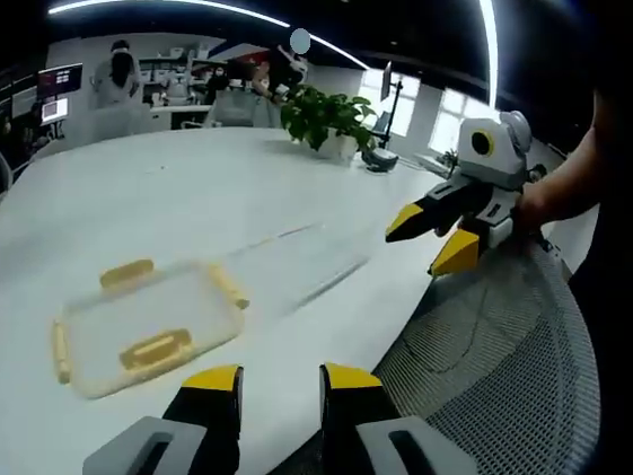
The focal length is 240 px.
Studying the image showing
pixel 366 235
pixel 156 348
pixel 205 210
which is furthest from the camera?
pixel 366 235

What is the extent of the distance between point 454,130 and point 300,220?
5409 millimetres

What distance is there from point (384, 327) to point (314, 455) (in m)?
0.157

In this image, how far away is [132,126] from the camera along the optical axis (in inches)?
31.34

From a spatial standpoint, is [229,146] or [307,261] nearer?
[307,261]

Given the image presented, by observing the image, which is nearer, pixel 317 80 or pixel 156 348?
pixel 156 348

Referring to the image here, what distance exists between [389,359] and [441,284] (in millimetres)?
187

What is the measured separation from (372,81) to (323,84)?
135.8 centimetres

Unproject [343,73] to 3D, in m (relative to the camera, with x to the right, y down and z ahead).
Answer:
(0.791, -4.181, 5.071)

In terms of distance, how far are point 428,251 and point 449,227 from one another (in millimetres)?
196

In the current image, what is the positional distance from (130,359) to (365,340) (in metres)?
0.214

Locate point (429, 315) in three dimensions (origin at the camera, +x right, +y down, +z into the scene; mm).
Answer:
(149, 98, 276)

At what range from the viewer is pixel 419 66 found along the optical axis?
4050 millimetres

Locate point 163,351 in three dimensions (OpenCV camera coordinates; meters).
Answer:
(-0.112, 0.083, 0.136)

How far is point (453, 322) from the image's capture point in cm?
24.2

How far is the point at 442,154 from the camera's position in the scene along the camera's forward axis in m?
4.426

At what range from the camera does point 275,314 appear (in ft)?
0.734

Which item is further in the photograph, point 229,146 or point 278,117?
point 278,117

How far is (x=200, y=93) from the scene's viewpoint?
125.75 inches

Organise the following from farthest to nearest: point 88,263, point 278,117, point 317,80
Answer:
1. point 317,80
2. point 278,117
3. point 88,263

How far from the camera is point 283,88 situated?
1352mm

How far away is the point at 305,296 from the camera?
0.255 m

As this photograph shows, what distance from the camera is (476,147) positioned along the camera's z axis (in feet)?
0.639
